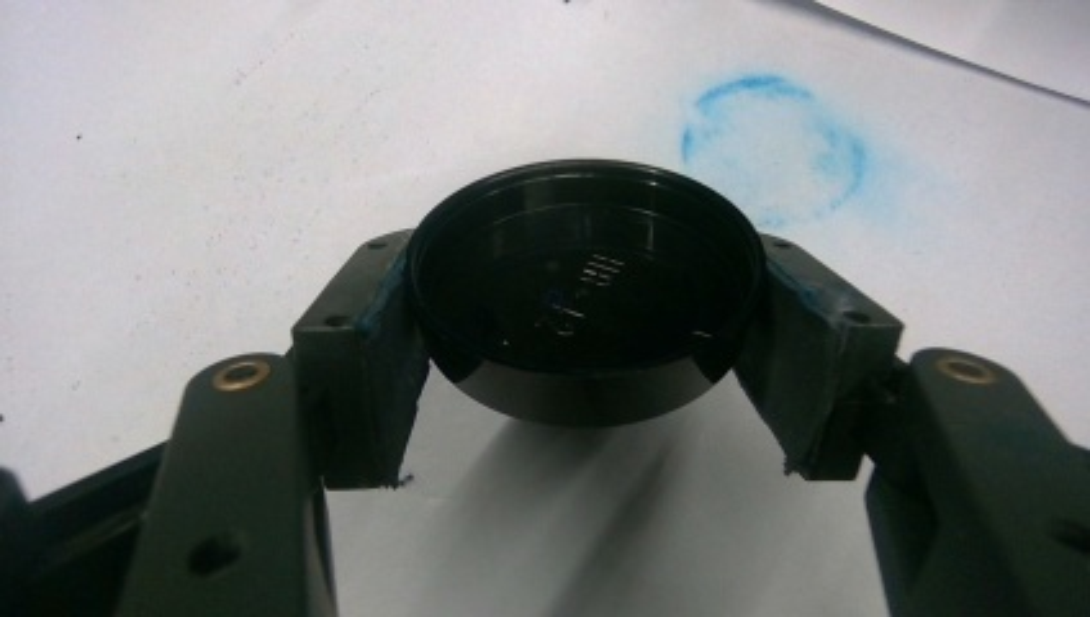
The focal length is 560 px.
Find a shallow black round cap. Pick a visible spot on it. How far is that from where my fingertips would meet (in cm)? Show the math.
Where the fingertips would meet: at (570, 284), depth ≈ 10.8 cm
Shallow black round cap: at (587, 260), depth ≈ 9.9 cm
Ahead = object depth − fingertip depth = 9.9 − 10.8 = -0.9 cm
Right of the fingertips ≈ 0.3 cm
Down from the fingertips ≈ -0.4 cm
Total distance = √(ahead² + right² + down²) = √((-0.9)² + 0.3² + (-0.4)²) = 1.0 cm
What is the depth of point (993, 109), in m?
0.142
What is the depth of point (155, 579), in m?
0.043
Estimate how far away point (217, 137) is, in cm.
17.5
